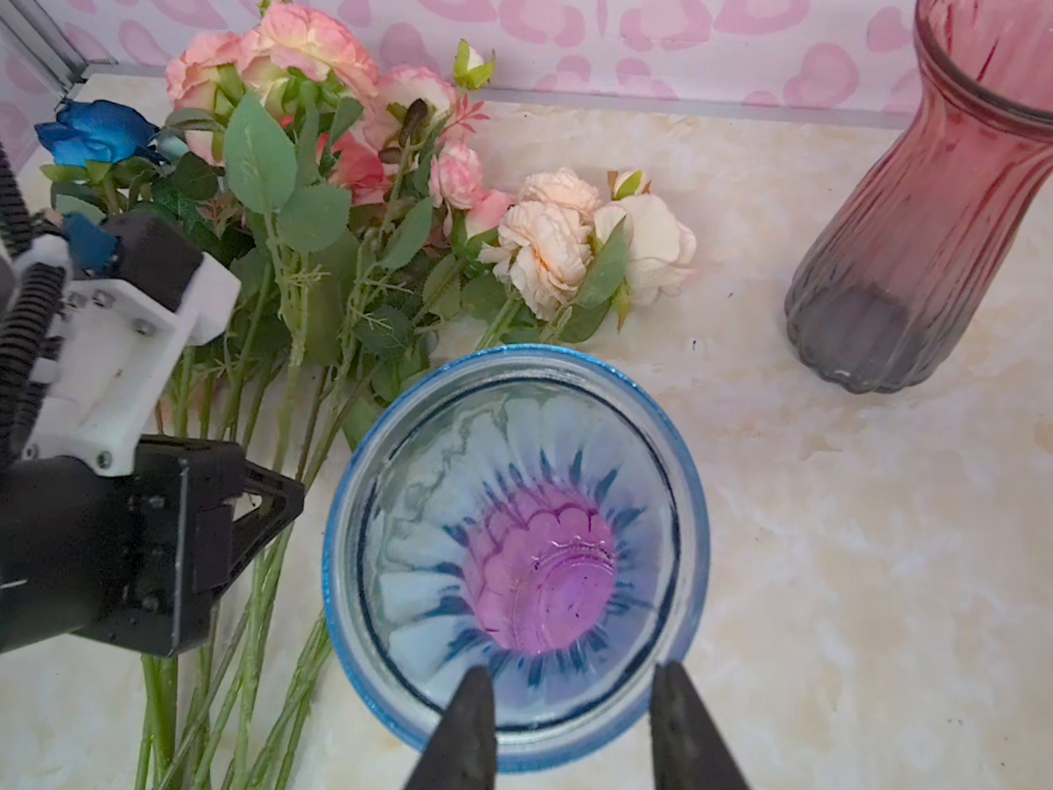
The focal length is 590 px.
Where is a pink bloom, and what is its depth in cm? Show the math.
Pixel: (297, 39)
Edge pixels: (241, 46), (368, 55)
Apparent size = √((368 - 241)² + (55 - 46)²) = 127 px
Physical size ≈ 7.1 cm
Depth = focal length · physical size / apparent size = 590 · 7.1 / 127 = 33.0 cm
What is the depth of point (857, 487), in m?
0.364
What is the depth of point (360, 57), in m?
0.358
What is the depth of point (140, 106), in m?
0.588
